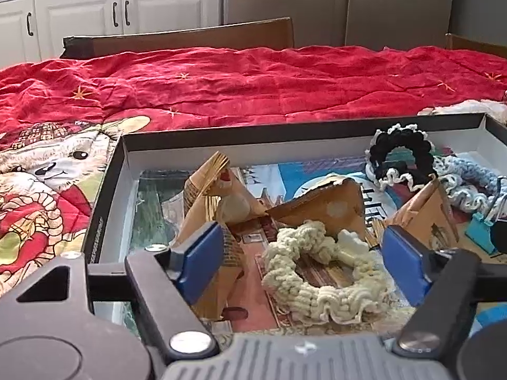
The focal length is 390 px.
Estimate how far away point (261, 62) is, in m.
0.543
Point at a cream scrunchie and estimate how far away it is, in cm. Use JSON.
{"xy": [313, 305], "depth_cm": 17.5}
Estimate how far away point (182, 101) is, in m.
0.416
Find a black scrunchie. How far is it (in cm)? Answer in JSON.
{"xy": [409, 139], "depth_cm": 29.4}
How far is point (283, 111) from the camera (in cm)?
40.9
